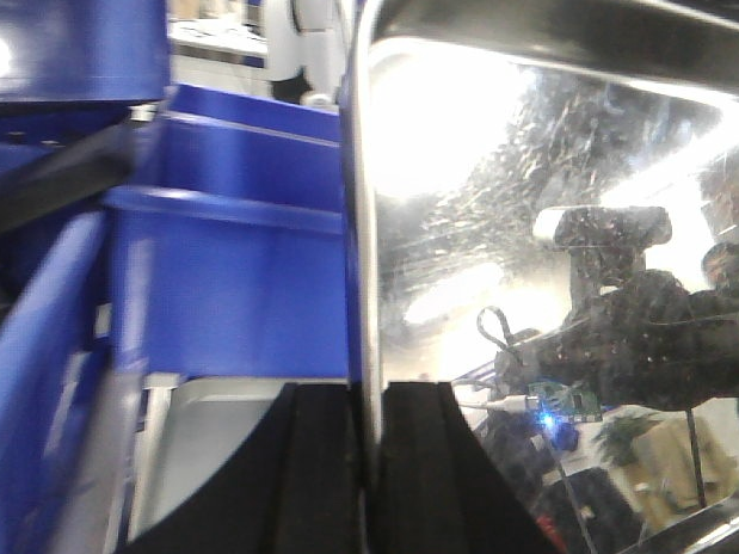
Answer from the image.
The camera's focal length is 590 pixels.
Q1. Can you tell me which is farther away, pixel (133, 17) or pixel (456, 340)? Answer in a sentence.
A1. Between pixel (133, 17) and pixel (456, 340), the object deeper in the scene is pixel (133, 17).

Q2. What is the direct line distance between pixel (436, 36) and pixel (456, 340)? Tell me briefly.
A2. The estimated distance from pixel (456, 340) to pixel (436, 36) is 9.6 cm.

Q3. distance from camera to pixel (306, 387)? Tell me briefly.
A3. The image puts pixel (306, 387) at a depth of 11.3 cm.

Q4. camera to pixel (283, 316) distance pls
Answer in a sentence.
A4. The distance from the camera to pixel (283, 316) comes out to 52.7 cm.

